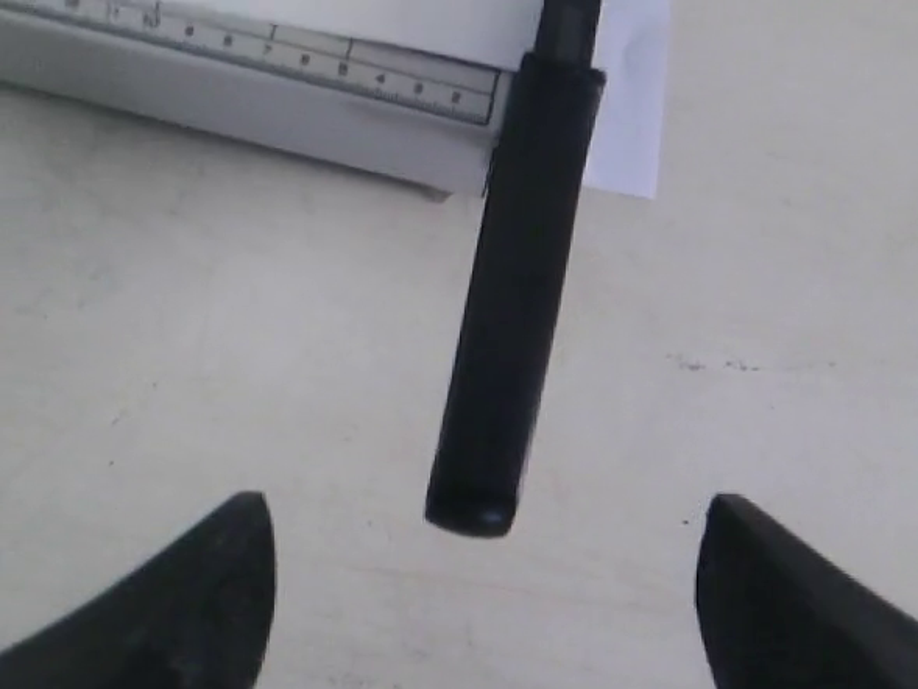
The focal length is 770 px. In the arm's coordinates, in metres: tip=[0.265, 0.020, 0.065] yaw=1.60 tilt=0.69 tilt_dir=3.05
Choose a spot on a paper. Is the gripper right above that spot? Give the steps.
Paper: at (490, 31)
Going straight down, the gripper lands at: (451, 575)
Gap right in the image ≈ 0.004 m
Gap up in the image ≈ 0.141 m
Image right, in the arm's axes = (cos(yaw), sin(yaw)) = (cos(1.60), sin(1.60)) = (-0.029, 1.000)
Image up, in the arm's axes = (-sin(yaw), cos(yaw)) = (-1.000, -0.029)
Move = gap right × image right + gap up × image up = 0.004 × (-0.029, 1.000) + 0.141 × (-1.000, -0.029) = (-0.141, 0.000) m
Goal = tip + move = (0.265, 0.020) + (-0.141, 0.000) = (0.124, 0.020) m
Distance to move = √((-0.141)² + 0.000²) = 0.141 m
Lined up (within 0.02 m)? 0.141 ≥ 0.02, so no
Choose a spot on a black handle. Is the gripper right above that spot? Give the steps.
Black handle: at (527, 225)
Going straight down, the gripper lands at: (451, 575)
Gap right in the image ≈ 0.009 m
Gap up in the image ≈ 0.067 m
Image right, in the arm's axes = (cos(yaw), sin(yaw)) = (cos(1.60), sin(1.60)) = (-0.029, 1.000)
Image up, in the arm's axes = (-sin(yaw), cos(yaw)) = (-1.000, -0.029)
Move = gap right × image right + gap up × image up = 0.009 × (-0.029, 1.000) + 0.067 × (-1.000, -0.029) = (-0.067, 0.007) m
Goal = tip + move = (0.265, 0.020) + (-0.067, 0.007) = (0.198, 0.027) m
Distance to move = √((-0.067)² + 0.007²) = 0.067 m
Lined up (within 0.02 m)? 0.067 ≥ 0.02, so no
